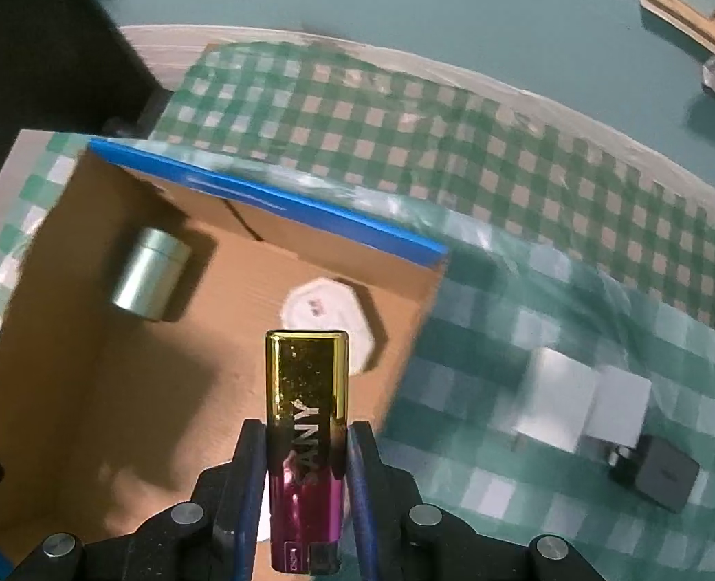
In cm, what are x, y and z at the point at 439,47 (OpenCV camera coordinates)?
(15.1, -41.8, 63.5)

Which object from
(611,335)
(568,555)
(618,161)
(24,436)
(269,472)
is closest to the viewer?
(568,555)

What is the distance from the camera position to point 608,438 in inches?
9.46

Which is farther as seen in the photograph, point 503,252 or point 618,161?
point 618,161

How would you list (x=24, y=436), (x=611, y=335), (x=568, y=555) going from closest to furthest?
(x=568, y=555)
(x=24, y=436)
(x=611, y=335)

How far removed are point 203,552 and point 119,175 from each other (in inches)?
10.45

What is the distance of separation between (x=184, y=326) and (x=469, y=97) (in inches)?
24.87

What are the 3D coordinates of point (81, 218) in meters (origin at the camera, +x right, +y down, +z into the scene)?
(-0.177, -0.051, 0.231)

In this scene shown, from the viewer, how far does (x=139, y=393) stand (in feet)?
0.936

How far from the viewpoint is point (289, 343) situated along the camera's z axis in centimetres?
11.3

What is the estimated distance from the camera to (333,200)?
0.311 m

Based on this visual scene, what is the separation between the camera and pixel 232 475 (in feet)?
0.279

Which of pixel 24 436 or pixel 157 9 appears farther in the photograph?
pixel 157 9

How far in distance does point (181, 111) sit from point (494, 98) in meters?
0.586

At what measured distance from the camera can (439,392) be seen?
279mm

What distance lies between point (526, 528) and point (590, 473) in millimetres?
63

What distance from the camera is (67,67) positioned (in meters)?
0.673

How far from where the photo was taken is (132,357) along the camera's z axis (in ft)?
0.957

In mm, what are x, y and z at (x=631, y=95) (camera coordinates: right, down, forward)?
(451, -320, 528)

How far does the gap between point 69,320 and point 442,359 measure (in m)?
0.265

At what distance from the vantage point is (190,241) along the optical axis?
0.311 meters

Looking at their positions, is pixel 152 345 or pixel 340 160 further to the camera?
pixel 340 160

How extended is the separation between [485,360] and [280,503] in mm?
206
